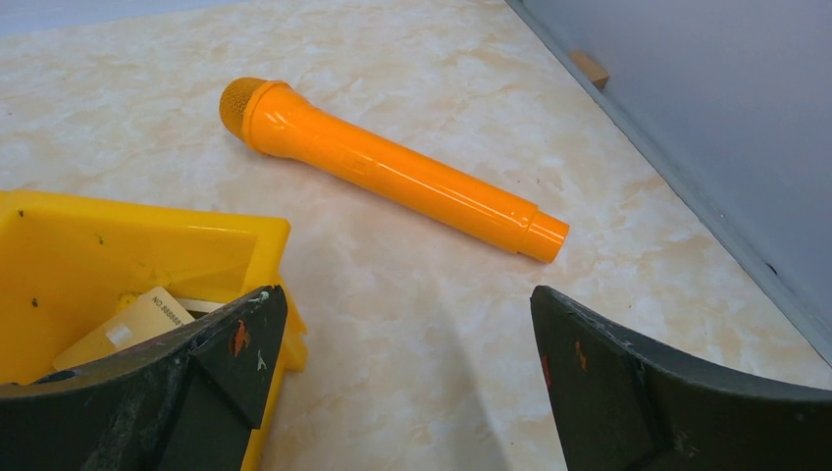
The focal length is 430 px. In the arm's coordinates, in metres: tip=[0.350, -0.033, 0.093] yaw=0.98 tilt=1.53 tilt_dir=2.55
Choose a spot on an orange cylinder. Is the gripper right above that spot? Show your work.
Orange cylinder: at (270, 117)
Spot straight below the gripper: (409, 377)
Gap right in the picture ≈ -0.086 m
Gap up in the picture ≈ 0.145 m
Picture right, in the arm's axes = (cos(yaw), sin(yaw)) = (cos(0.98), sin(0.98)) = (0.557, 0.830)
Picture up, in the arm's axes = (-sin(yaw), cos(yaw)) = (-0.830, 0.557)
Move = gap right · picture right + gap up · picture up = -0.086 · (0.557, 0.830) + 0.145 · (-0.830, 0.557) = (-0.168, 0.009) m
Target = tip + move = (0.350, -0.033) + (-0.168, 0.009) = (0.182, -0.024) m
Distance to move = √((-0.168)² + 0.009²) = 0.168 m
Lined up (within 0.02 m)? 0.168 ≥ 0.02, so no
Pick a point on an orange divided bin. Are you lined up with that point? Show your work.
Orange divided bin: at (90, 250)
Spot straight below the gripper: (409, 377)
Gap right in the picture ≈ -0.139 m
Gap up in the picture ≈ 0.035 m
Picture right, in the arm's axes = (cos(yaw), sin(yaw)) = (cos(0.98), sin(0.98)) = (0.557, 0.830)
Picture up, in the arm's axes = (-sin(yaw), cos(yaw)) = (-0.830, 0.557)
Move = gap right · picture right + gap up · picture up = -0.139 · (0.557, 0.830) + 0.035 · (-0.830, 0.557) = (-0.106, -0.096) m
Target = tip + move = (0.350, -0.033) + (-0.106, -0.096) = (0.244, -0.129) m
Distance to move = √((-0.106)² + (-0.096)²) = 0.143 m
Lined up (within 0.02 m)? 0.143 ≥ 0.02, so no
